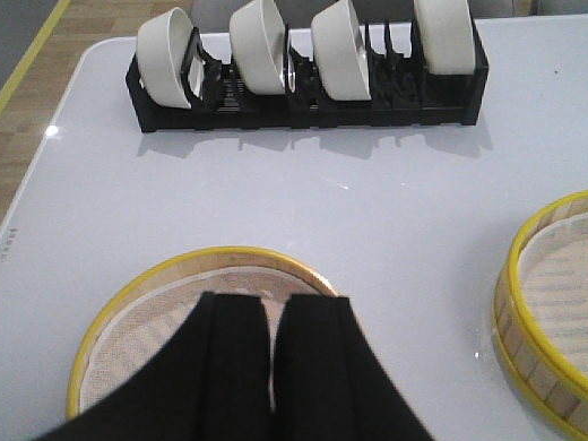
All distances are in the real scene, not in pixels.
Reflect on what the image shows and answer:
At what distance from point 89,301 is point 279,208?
20.9 centimetres

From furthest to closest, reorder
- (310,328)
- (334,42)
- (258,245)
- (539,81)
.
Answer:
(539,81) > (334,42) > (258,245) > (310,328)

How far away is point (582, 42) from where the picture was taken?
0.746 meters

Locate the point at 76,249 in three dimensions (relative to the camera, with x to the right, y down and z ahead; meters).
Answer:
(-0.223, 0.030, 0.564)

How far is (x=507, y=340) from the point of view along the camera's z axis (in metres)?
0.446

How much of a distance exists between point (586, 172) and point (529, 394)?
275 millimetres

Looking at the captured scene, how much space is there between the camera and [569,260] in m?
0.484

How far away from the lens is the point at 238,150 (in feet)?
2.131

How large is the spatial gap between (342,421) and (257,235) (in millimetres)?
488

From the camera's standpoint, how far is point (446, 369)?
46.0cm

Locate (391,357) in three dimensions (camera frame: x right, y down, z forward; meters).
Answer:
(0.081, 0.114, 0.469)

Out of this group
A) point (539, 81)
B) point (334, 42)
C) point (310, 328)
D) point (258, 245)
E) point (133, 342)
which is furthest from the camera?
point (539, 81)

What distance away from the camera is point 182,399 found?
0.077 metres

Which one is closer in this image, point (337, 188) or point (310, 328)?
point (310, 328)

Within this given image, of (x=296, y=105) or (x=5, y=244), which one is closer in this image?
(x=5, y=244)

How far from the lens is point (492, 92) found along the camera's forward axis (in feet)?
2.268

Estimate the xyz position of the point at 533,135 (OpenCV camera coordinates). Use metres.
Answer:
(0.268, -0.096, 0.636)

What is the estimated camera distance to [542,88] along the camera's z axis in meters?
0.688

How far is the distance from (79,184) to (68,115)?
13.7 cm

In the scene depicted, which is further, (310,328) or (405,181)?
(405,181)

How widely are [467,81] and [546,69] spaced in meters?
0.151

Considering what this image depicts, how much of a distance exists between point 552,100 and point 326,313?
661 mm

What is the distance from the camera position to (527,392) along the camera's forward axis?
43.1 cm
